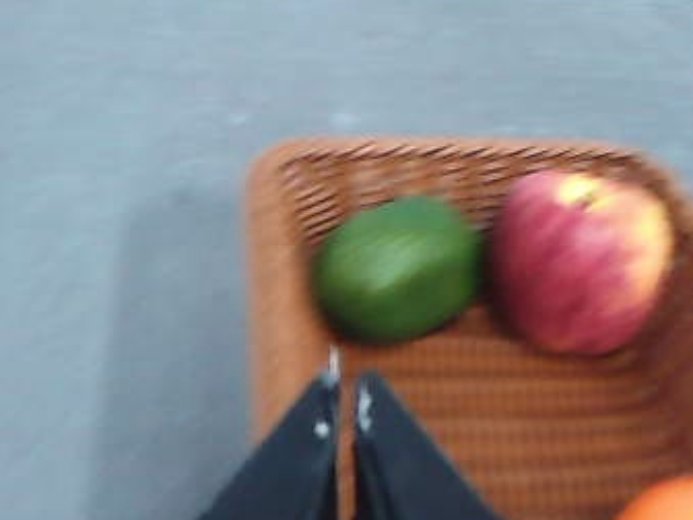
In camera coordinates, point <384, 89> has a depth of 23.8 in.
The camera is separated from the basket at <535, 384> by 15.4 in.
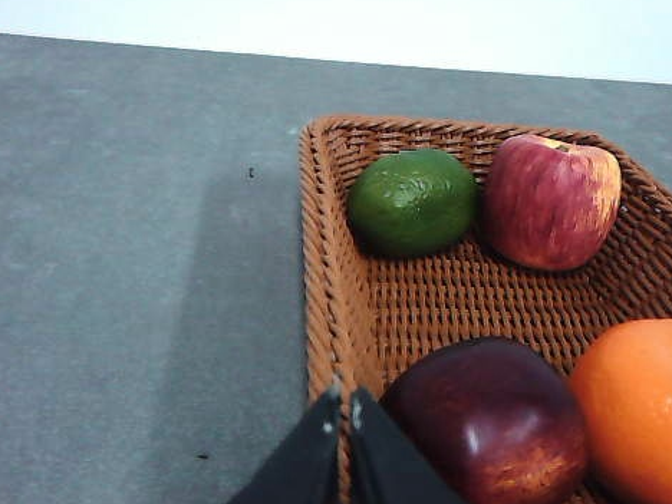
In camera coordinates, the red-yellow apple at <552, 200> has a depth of 13.0 in.
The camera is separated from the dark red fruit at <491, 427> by 7.6 in.
